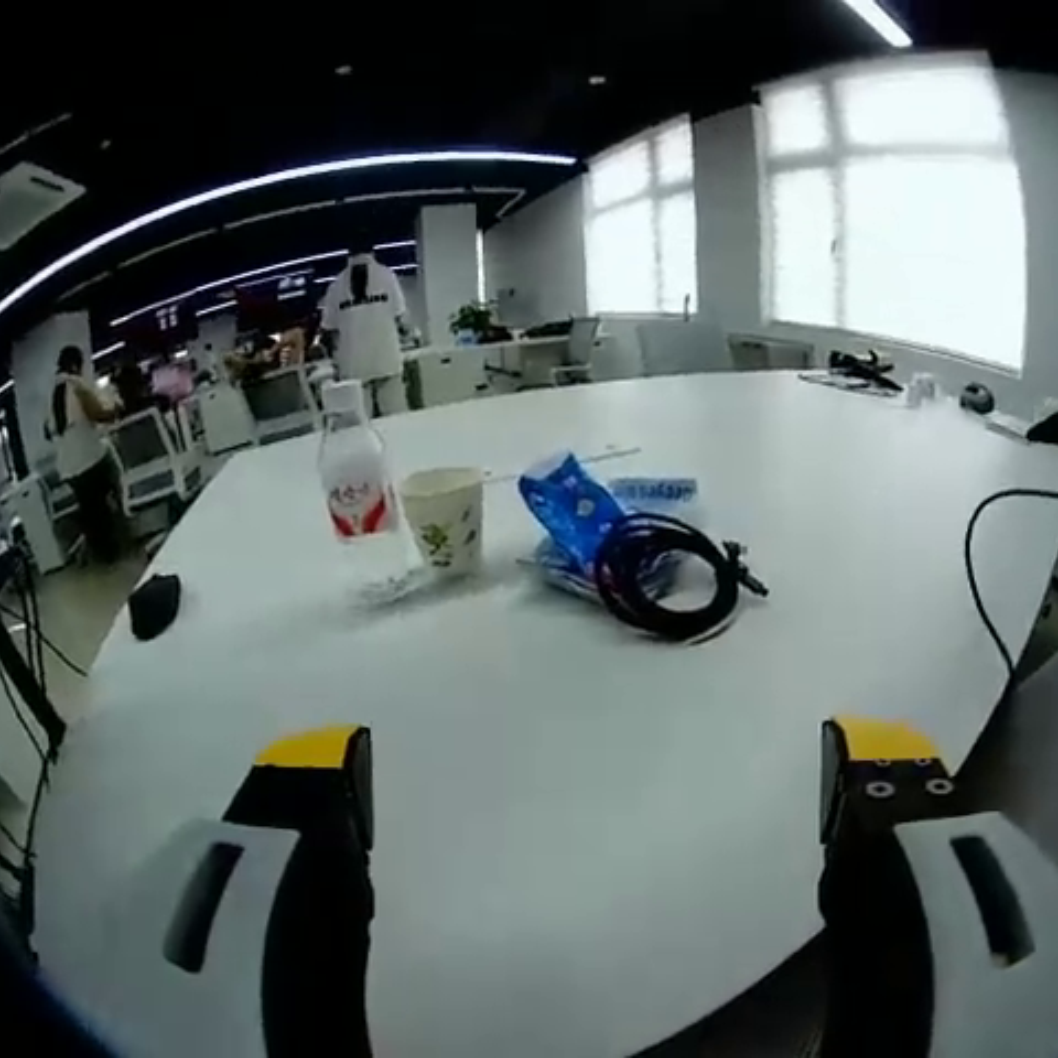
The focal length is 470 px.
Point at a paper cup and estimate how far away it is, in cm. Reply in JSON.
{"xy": [441, 501], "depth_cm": 34.6}
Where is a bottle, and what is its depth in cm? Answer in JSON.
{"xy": [364, 512], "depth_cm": 31.4}
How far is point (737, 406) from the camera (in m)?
0.973
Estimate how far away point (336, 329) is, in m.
2.233
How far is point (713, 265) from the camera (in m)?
2.970
